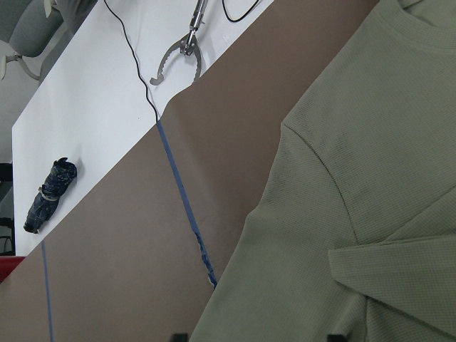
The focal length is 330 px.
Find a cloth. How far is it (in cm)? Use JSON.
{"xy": [64, 171], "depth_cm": 85.3}
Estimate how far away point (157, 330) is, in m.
0.439
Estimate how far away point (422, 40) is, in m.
0.301
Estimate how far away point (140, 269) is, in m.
0.485
